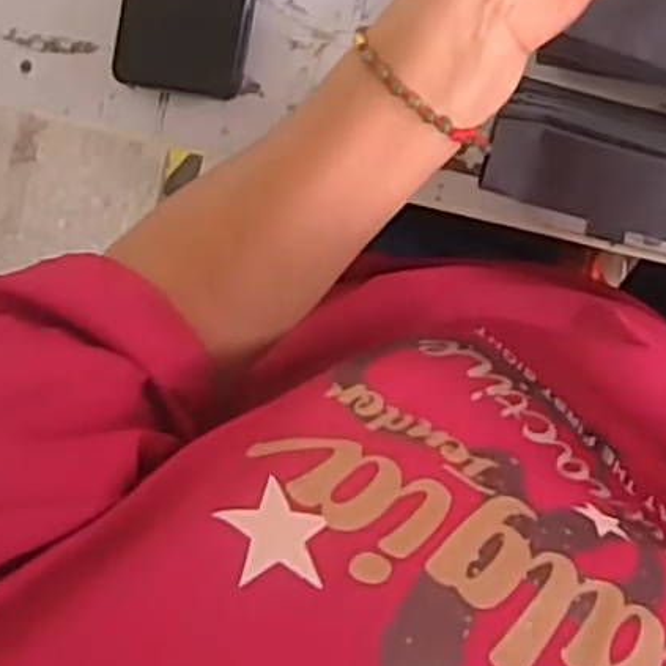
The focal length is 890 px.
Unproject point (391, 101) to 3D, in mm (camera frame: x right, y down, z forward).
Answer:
(22, -89, 329)

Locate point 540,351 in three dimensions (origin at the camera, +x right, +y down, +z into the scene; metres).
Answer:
(0.097, 0.007, 0.416)

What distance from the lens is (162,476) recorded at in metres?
0.301

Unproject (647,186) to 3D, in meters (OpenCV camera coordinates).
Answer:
(0.160, -0.075, 0.440)

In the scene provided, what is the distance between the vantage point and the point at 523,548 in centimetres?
29.3

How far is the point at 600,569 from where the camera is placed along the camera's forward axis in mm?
299

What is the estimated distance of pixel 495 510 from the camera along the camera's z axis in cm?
30.1

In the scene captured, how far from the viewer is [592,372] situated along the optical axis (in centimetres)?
41.1

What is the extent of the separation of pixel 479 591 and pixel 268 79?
33.7cm

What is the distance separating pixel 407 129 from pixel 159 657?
197 millimetres

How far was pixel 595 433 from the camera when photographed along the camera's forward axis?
1.296ft

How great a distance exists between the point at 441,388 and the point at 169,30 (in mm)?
290

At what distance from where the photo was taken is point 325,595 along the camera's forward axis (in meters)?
0.265

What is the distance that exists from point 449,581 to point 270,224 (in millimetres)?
156

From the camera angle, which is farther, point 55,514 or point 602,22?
point 602,22

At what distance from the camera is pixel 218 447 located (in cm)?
31.1

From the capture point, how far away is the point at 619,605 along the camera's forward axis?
0.948 feet

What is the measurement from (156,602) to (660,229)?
320 millimetres
